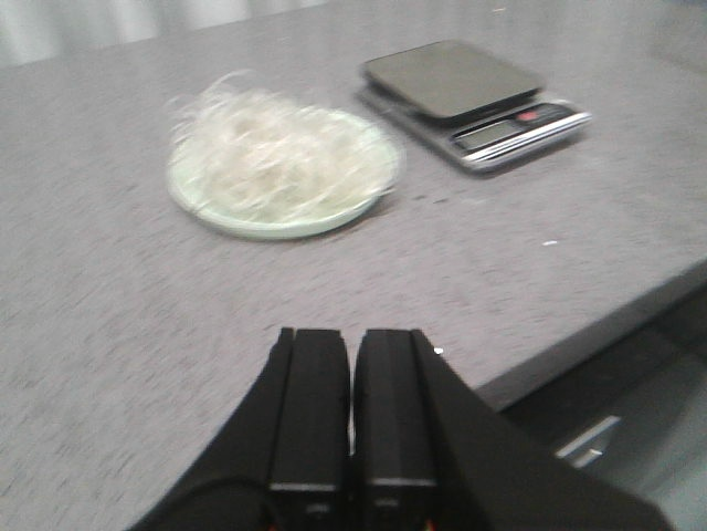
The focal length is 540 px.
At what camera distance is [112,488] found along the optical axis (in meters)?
0.264

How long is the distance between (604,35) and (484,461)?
0.766 m

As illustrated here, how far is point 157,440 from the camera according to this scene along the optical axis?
28.3 cm

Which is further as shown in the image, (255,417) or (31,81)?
(31,81)

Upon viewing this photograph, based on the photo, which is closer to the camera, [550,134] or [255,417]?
[255,417]

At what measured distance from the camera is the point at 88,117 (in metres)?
0.561

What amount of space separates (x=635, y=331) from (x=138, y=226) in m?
0.373

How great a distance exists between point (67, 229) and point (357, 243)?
0.223 meters

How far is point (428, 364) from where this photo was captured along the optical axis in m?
0.099

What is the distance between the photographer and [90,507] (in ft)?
0.846

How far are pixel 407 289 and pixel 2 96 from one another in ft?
1.717

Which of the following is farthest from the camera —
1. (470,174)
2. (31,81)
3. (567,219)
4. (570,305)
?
(31,81)

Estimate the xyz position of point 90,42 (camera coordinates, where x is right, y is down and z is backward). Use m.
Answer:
(-0.346, -0.259, -0.715)

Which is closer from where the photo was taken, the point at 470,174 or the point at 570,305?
the point at 570,305

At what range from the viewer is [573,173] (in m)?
0.464

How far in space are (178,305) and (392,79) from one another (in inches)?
12.07

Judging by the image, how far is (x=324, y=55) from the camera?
67.6cm

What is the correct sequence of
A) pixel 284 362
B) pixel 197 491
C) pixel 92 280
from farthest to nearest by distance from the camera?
pixel 92 280 → pixel 284 362 → pixel 197 491

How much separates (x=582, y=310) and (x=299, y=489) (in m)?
0.315

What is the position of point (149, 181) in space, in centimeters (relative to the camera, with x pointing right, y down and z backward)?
(-17.6, -5.1, -46.8)

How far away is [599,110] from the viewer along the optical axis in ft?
1.810

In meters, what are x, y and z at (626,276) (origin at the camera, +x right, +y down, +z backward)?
(0.184, 0.024, -0.369)

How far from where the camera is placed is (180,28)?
766 millimetres
